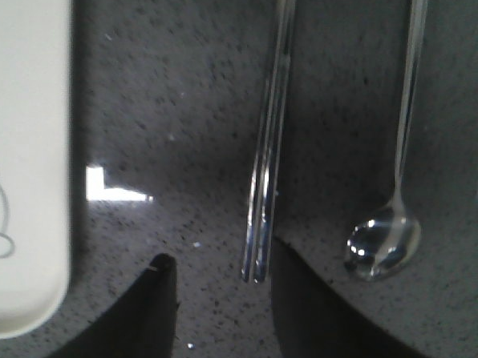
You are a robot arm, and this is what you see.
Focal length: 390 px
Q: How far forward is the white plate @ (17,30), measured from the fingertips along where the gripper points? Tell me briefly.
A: Looking down the gripper's axis, the fingertips are behind the white plate @ (17,30) by 84 mm.
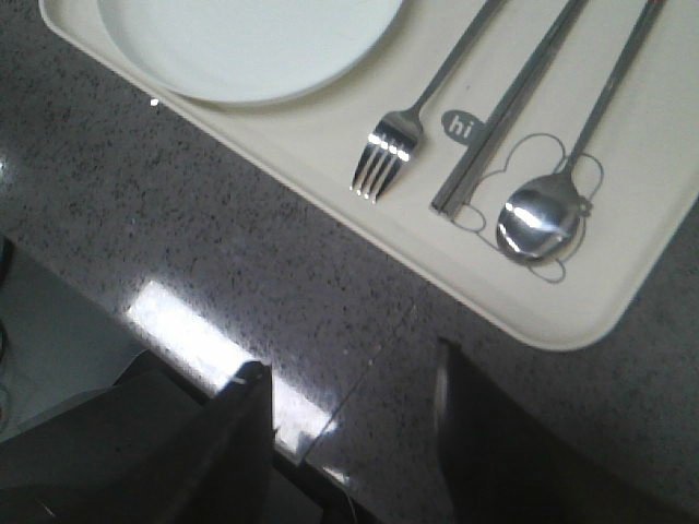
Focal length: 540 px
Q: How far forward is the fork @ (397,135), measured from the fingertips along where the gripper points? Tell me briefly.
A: Looking down the gripper's axis, the fingertips are behind the fork @ (397,135) by 185 mm.
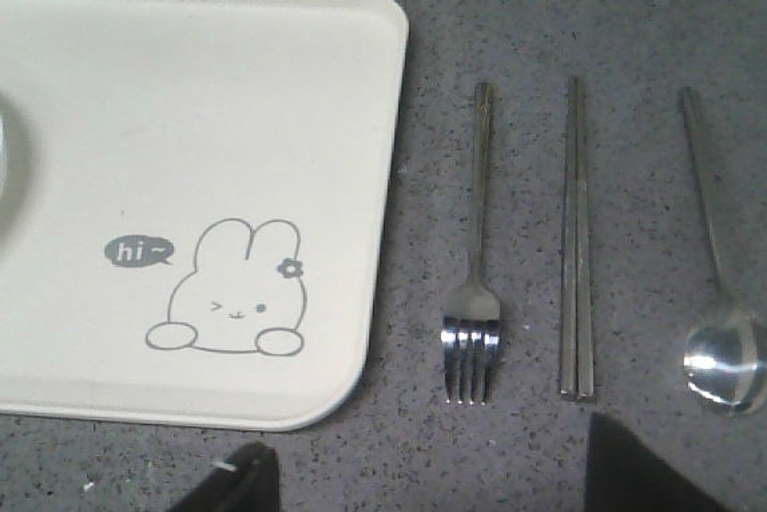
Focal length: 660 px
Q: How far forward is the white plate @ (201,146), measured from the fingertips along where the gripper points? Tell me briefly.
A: Looking down the gripper's axis, the fingertips are behind the white plate @ (201,146) by 245 mm.
